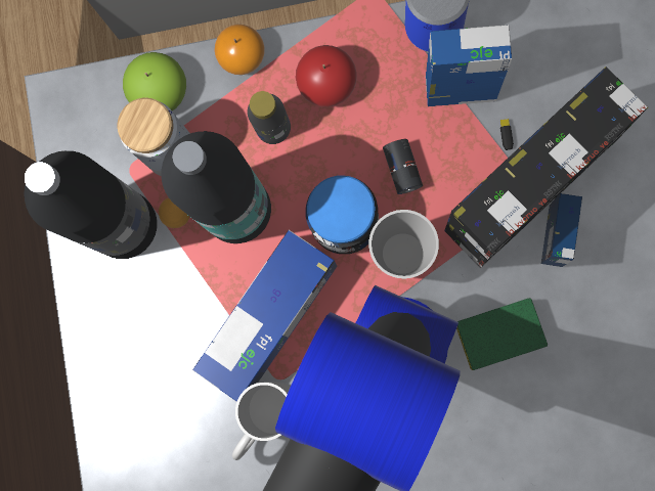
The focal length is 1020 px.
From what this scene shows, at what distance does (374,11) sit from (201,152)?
431 mm

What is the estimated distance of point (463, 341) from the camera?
122.1cm

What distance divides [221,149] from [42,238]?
81.4 cm

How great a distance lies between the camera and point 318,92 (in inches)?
48.77

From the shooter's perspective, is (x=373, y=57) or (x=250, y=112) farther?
(x=373, y=57)

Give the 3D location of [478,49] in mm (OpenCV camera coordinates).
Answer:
(164, -213, 1115)

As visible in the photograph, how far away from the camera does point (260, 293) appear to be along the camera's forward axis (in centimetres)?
120.3

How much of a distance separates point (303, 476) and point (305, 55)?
683 mm

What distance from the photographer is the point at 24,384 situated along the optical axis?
1530mm

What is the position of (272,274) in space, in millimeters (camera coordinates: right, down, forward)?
(-64, 34, 1205)

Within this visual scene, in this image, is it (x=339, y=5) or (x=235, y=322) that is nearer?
(x=235, y=322)

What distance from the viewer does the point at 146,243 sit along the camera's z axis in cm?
127.3

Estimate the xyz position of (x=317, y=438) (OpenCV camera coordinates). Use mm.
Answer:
(-6, 125, 665)

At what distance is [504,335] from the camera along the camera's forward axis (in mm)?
1219

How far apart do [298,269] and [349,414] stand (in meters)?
0.561

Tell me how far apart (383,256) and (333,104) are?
0.196m

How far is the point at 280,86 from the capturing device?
4.277ft

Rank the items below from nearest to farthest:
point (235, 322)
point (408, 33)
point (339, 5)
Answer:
point (235, 322) → point (408, 33) → point (339, 5)

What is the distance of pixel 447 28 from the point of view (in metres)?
1.208

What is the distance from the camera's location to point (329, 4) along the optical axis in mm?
2009

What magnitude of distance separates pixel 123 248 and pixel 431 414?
2.153ft

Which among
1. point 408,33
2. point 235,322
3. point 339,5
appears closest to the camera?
point 235,322
